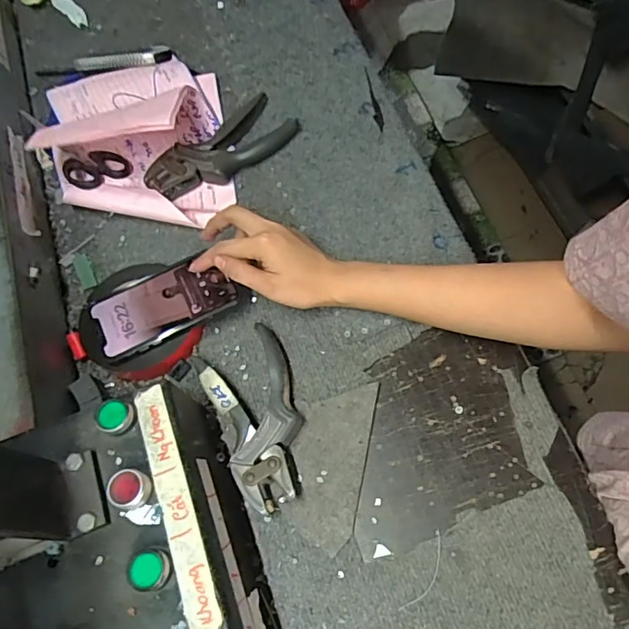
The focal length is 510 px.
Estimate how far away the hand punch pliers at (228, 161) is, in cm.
56.7
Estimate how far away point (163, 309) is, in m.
0.489
